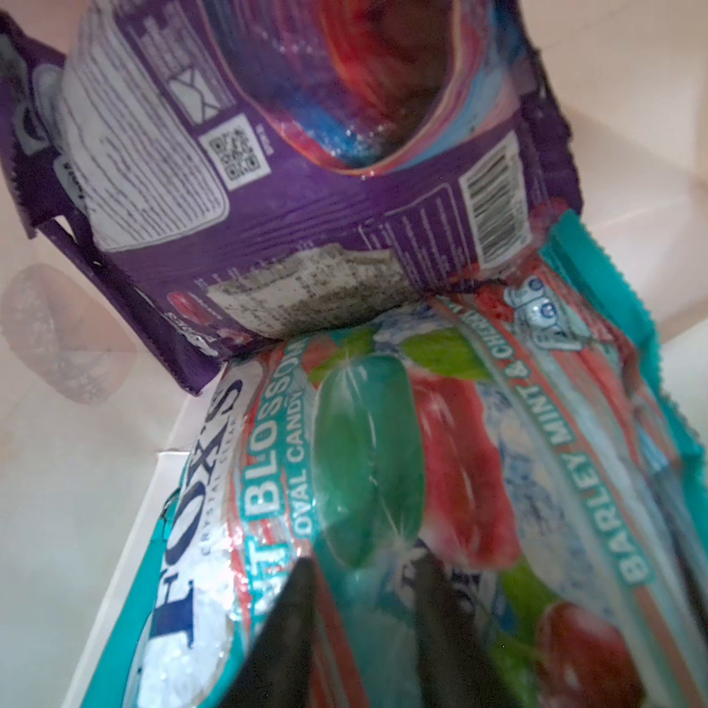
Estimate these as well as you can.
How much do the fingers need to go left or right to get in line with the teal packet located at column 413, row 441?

right by 1.2 centimetres

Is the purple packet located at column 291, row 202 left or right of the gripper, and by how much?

left by 1.6 centimetres

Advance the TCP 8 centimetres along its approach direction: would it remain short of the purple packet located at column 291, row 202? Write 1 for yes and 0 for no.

0

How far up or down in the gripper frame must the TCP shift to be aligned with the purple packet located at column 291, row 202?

up by 7.4 centimetres

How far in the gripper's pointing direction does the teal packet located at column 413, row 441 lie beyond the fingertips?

0.9 centimetres

